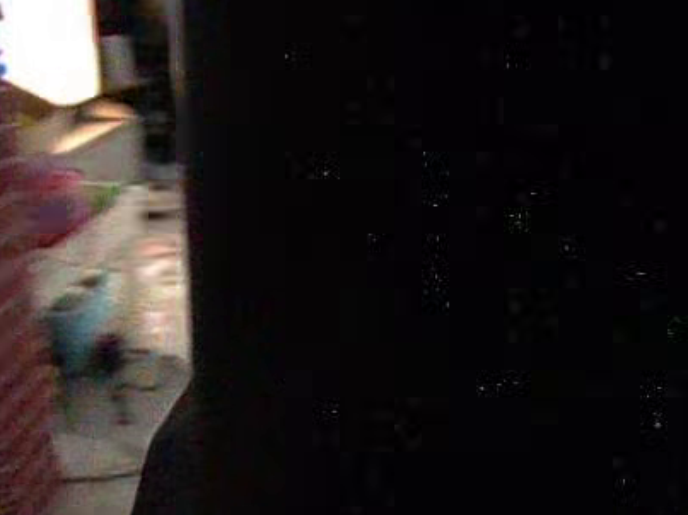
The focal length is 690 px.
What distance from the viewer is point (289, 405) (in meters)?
0.06

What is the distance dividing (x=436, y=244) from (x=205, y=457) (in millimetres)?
28

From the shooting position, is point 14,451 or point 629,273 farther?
point 14,451

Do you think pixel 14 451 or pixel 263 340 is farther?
pixel 14 451

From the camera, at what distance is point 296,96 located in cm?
5.2

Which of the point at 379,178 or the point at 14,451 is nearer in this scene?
the point at 379,178

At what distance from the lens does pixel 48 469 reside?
1041 millimetres

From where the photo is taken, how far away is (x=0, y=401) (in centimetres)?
89.5

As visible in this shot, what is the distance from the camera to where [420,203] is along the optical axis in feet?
0.18

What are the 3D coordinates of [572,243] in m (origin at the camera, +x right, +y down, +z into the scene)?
(0.018, -0.001, 0.058)

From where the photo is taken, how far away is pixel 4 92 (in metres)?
0.82

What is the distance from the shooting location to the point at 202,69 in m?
0.05

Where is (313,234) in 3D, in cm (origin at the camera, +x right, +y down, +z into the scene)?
(-0.3, -0.2, 5.6)

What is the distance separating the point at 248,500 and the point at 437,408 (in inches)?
0.76

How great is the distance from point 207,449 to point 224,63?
0.03 metres

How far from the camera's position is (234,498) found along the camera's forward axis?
0.208 ft

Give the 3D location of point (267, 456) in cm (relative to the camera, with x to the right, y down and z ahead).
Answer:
(-0.7, 1.8, 6.2)

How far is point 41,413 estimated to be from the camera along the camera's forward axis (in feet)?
3.30

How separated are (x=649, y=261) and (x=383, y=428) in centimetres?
2.6
